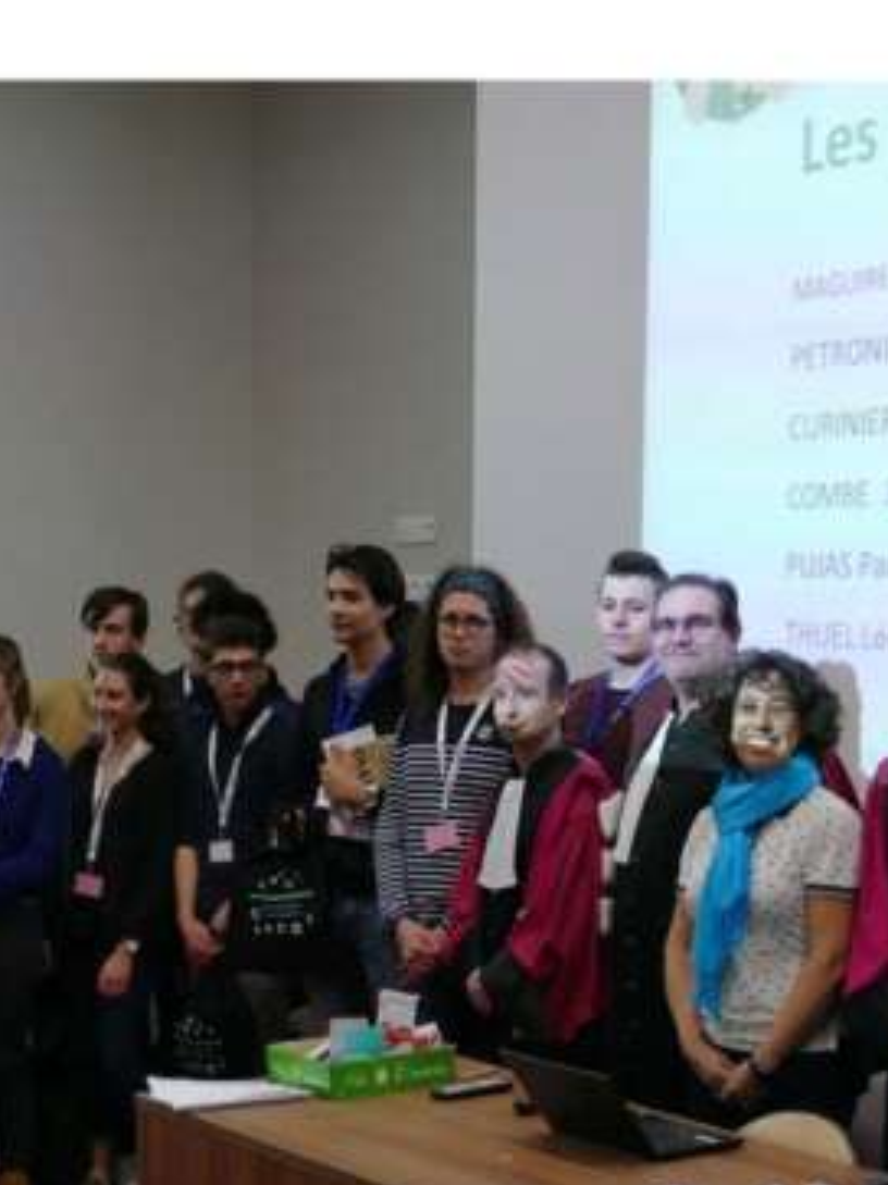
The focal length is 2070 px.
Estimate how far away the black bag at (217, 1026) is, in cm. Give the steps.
Edges: (216, 962), (216, 1078)
Real size ≈ 29.3 cm
Size in the image = 1078 - 962 = 116 px
Distance from the camera = focal length * real size / size in the image = 2070 * 29.3 / 116 = 522.9 cm
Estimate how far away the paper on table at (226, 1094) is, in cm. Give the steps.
Edges: (143, 1094), (311, 1094)
Real size ≈ 28.8 cm
Size in the image = 311 - 143 = 168 px
Distance from the camera = focal length * real size / size in the image = 2070 * 28.8 / 168 = 354.9 cm
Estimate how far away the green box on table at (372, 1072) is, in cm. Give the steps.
Edges: (266, 1064), (454, 1075)
Real size ≈ 33.2 cm
Size in the image = sqrt((454 - 266)^2 + (1075 - 1064)^2) = 188 px
Distance from the camera = focal length * real size / size in the image = 2070 * 33.2 / 188 = 365.6 cm
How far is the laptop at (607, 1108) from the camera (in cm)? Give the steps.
Edges: (514, 1076), (739, 1143)
Real size ≈ 36.3 cm
Size in the image = sqrt((739 - 514)^2 + (1143 - 1076)^2) = 235 px
Distance from the camera = focal length * real size / size in the image = 2070 * 36.3 / 235 = 319.7 cm
